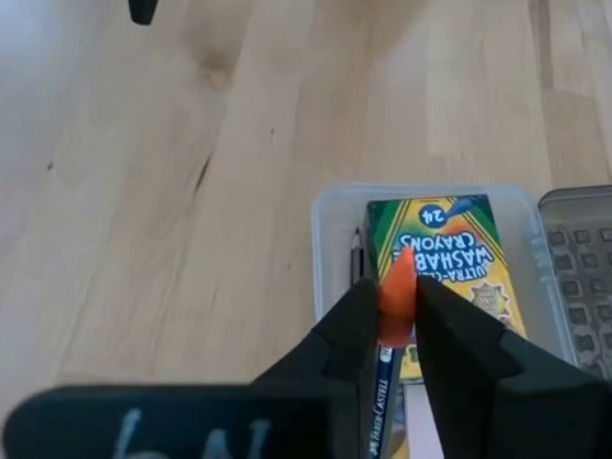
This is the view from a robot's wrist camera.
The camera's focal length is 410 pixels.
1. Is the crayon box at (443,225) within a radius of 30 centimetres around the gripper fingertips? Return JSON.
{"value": true}
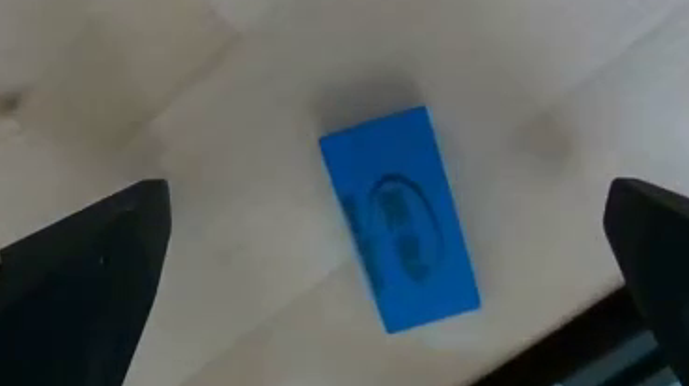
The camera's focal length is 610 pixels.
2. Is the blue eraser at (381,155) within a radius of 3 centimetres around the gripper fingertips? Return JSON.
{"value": true}
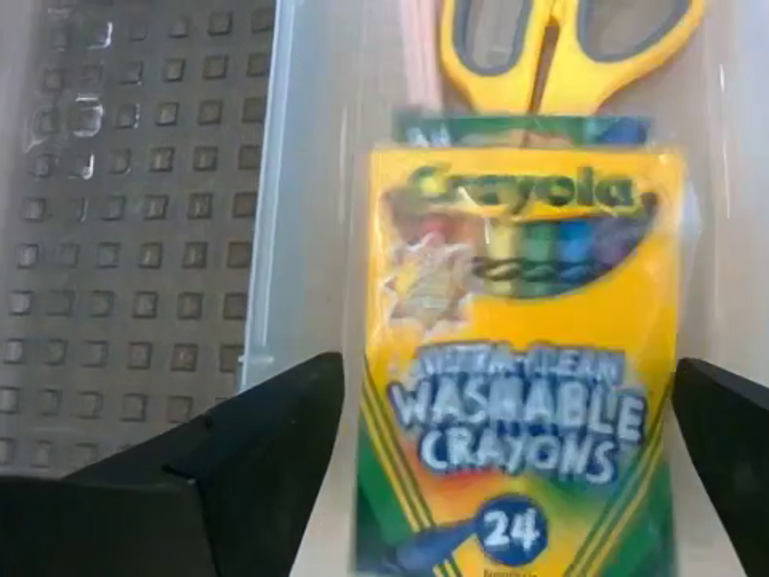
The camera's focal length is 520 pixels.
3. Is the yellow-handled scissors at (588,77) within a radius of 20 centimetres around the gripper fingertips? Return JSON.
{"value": true}
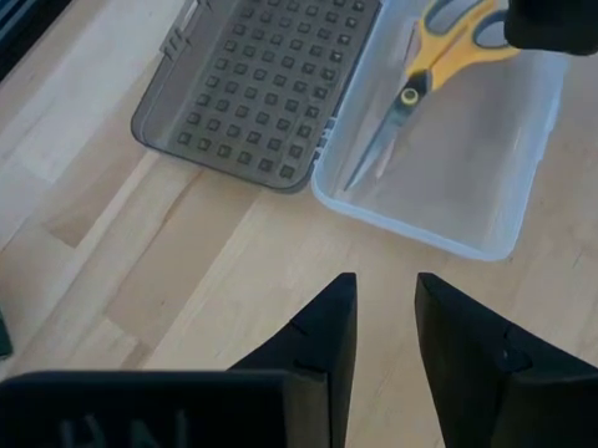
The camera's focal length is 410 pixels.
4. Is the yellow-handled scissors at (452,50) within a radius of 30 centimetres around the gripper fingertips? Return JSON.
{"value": true}
